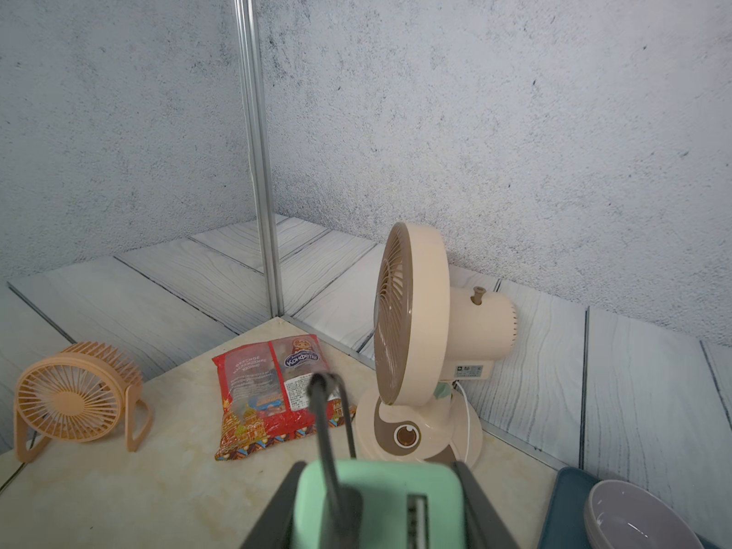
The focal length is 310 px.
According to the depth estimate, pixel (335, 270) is 70.3 cm from the camera.
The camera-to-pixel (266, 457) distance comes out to 46.0 cm.
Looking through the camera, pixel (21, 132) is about 46.3 cm away.
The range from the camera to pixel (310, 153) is 74.0 cm.
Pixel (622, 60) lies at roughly 40.4 cm from the camera.
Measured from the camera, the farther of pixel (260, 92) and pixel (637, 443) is pixel (260, 92).
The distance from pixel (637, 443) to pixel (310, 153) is 78.4 cm.
